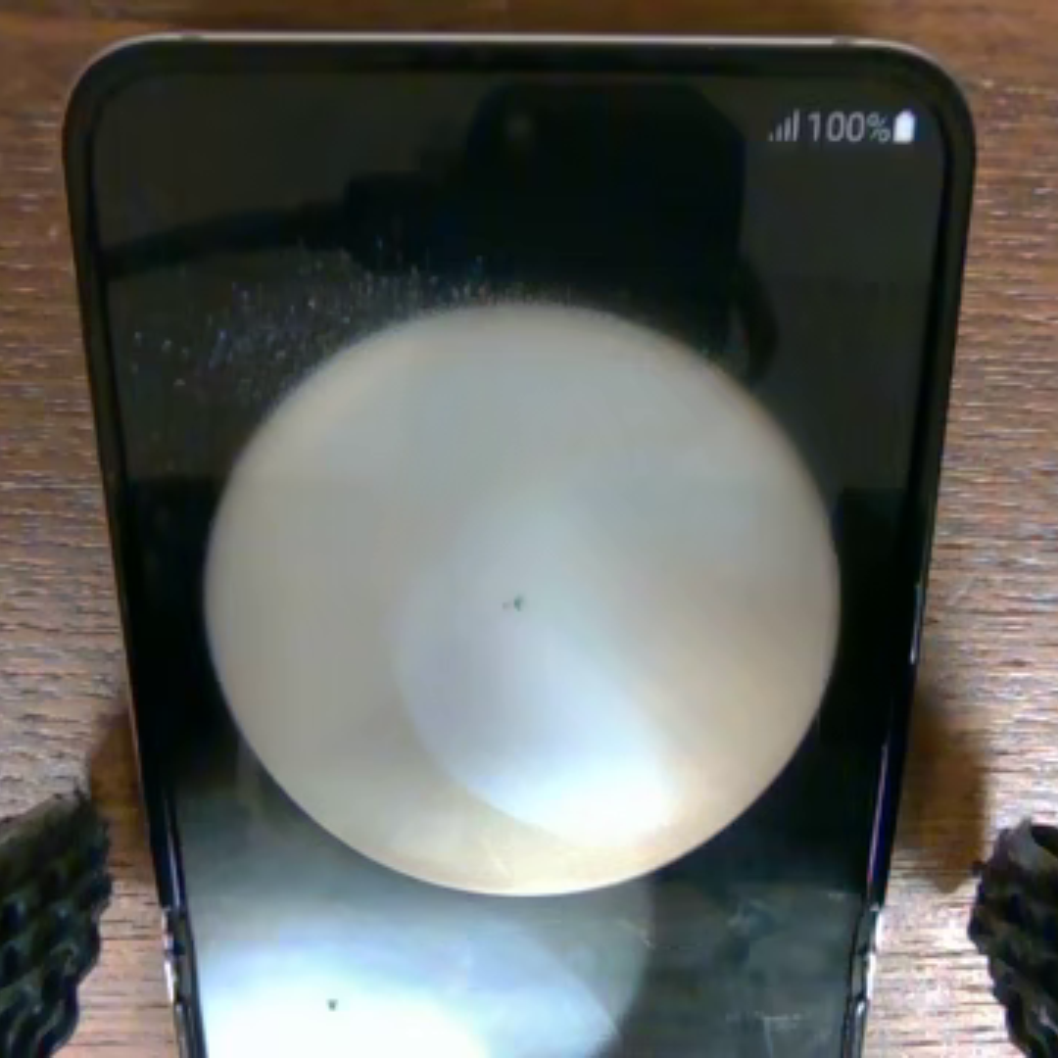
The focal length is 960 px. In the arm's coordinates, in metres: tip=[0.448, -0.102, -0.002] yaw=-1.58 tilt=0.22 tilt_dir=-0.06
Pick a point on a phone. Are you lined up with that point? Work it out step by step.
Phone: pixel (336, 186)
Where the gripper would land: (553, 868)
Offset right in the image ≈ -0.018 m
Offset up in the image ≈ 0.064 m
Image right, in the arm's axes = (cos(yaw), sin(yaw)) = (cos(-1.58), sin(-1.58)) = (-0.009, -1.000)
Image up, in the arm's axes = (-sin(yaw), cos(yaw)) = (1.000, -0.009)
Move = offset right × image right + offset up × image up = -0.018 × (-0.009, -1.000) + 0.064 × (1.000, -0.009) = (0.064, 0.017) m
New position = tip + move = (0.448, -0.102) + (0.064, 0.017) = (0.512, -0.085) m
Length of the move = √(0.064² + 0.017²) = 0.066 m
Lined up (within 0.02 m)? 0.066 ≥ 0.02, so no
